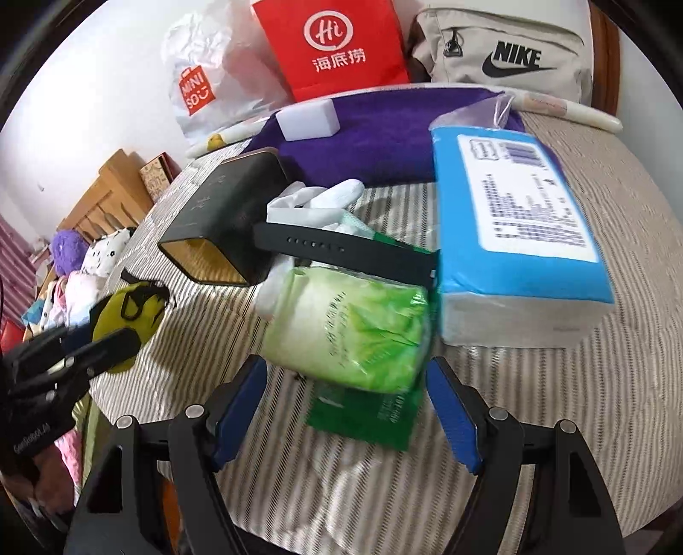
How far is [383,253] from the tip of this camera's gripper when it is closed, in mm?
68

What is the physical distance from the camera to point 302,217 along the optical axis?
0.586 ft

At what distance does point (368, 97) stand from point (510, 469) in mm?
436

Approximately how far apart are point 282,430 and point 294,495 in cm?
4.2

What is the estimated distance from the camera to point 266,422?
143 millimetres

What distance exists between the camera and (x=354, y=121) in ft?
1.079

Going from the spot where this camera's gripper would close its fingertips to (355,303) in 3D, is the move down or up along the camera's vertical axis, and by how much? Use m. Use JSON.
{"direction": "up", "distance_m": 0.031}

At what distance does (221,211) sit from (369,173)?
0.431ft

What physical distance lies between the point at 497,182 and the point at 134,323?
223 millimetres

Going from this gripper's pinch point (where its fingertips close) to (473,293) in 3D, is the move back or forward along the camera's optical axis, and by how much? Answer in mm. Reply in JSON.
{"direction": "back", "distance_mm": 37}

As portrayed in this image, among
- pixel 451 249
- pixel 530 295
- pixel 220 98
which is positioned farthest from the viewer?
pixel 220 98

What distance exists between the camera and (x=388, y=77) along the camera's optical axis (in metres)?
0.349

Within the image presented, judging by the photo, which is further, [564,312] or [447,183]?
[447,183]

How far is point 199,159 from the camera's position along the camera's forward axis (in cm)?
46.4

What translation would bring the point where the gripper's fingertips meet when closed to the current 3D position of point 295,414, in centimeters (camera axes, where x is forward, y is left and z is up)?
(1.3, 3.2, -3.7)

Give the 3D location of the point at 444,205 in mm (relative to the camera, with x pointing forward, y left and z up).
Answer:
(121, -49, 43)

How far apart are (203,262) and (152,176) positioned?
84.5cm

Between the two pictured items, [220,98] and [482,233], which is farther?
[220,98]

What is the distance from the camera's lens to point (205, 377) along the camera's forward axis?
0.171 metres

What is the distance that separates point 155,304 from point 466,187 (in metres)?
0.193

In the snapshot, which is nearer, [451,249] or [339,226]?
[451,249]

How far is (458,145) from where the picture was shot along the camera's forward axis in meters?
0.146

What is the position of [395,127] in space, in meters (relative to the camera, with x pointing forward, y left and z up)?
(0.289, -0.063, 0.211)

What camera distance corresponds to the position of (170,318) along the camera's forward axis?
0.215 metres

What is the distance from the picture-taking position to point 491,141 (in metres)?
0.142

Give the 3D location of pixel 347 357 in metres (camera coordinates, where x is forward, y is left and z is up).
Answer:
(0.115, 0.000, -0.030)

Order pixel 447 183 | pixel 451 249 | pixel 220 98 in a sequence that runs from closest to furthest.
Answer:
pixel 451 249, pixel 447 183, pixel 220 98
